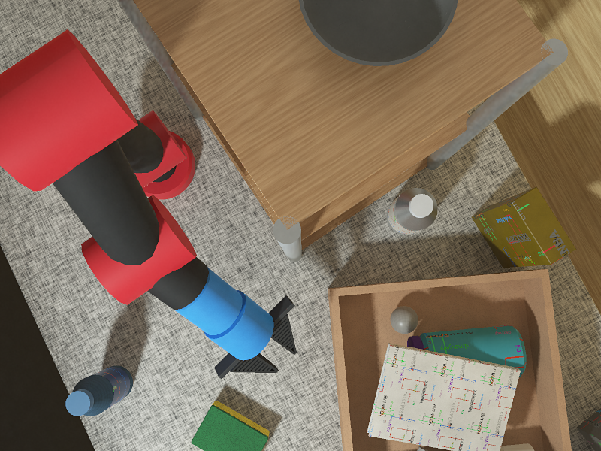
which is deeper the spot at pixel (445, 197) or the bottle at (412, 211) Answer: The spot at pixel (445, 197)
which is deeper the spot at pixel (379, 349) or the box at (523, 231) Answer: The spot at pixel (379, 349)
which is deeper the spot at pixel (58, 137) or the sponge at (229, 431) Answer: The sponge at (229, 431)
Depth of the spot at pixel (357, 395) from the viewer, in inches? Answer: 34.3 in
